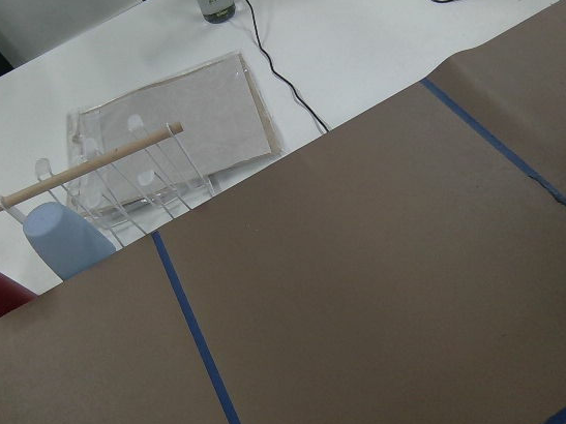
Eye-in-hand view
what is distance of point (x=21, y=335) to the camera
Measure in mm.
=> 568 mm
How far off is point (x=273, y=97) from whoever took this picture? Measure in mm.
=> 836 mm
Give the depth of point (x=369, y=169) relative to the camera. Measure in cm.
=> 57.9 cm
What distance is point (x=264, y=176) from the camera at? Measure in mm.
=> 612 mm
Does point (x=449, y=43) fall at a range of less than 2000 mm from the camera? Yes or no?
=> yes
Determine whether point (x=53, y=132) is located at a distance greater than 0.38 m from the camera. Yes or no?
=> yes
